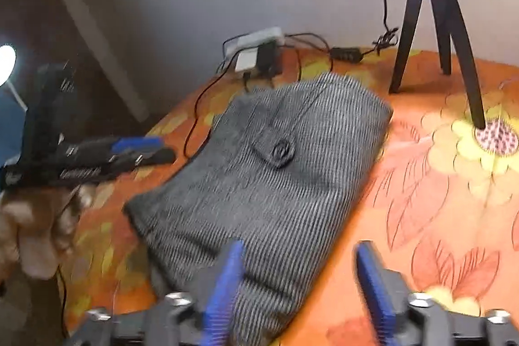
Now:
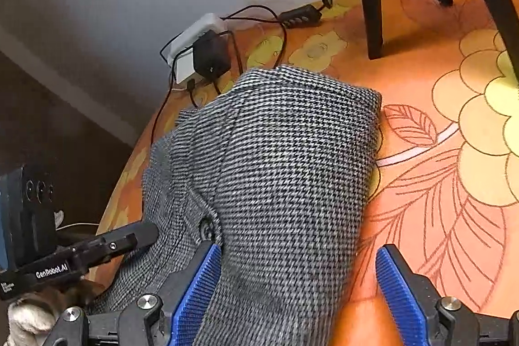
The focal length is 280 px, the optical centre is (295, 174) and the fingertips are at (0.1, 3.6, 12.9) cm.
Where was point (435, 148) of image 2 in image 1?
[417, 144]
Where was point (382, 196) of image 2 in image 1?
[382, 161]
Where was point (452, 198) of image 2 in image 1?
[422, 167]
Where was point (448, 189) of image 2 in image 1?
[420, 163]
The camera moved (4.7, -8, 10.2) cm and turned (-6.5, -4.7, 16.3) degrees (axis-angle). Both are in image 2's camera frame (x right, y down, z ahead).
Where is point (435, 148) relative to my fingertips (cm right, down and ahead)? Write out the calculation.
Same point in image 1: (417, 144)
Lens distortion: too large to triangulate
Estimated depth ≈ 14.2 cm
Right of the camera ≈ 7.8 cm
Down from the camera ≈ -1.5 cm
From the fingertips = (right, down, depth) − fingertips = (7.8, -1.5, 14.2) − (0.1, 3.6, 12.9) = (7.7, -5.1, 1.3) cm
If I closed now, would that point be between the fingertips? no
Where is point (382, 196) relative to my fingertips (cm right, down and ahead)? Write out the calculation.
Same point in image 1: (382, 161)
Lens distortion: small
Without the rotation = (382, 161) rotated by (6.5, 4.7, -16.3) degrees = (397, 100)
Disparity in y = 100 − 196 = -96 px
Pixels from centre = 100 − 174 = -74 px
Depth = (focal length × move down − pixels from centre × move ahead) ÷ disparity = (280 × (-8) − (-74) × 10.2) ÷ (-96) = (-2240 − (-754.8)) ÷ (-96) = -1485.2 ÷ (-96) = 15.5 cm
Right of the camera = (x − centre x) × depth ÷ focal length = (382 − 295) × 15.5 ÷ 280 = 4.8 cm
Down from the camera = (y − centre y) × depth ÷ focal length = (196 − 174) × 15.5 ÷ 280 = 1.2 cm
From the fingertips = (right, down, depth) − fingertips = (4.8, 1.2, 15.5) − (0.1, 3.6, 12.9) = (4.7, -2.4, 2.6) cm
If I closed now, would that point be between the fingertips? no
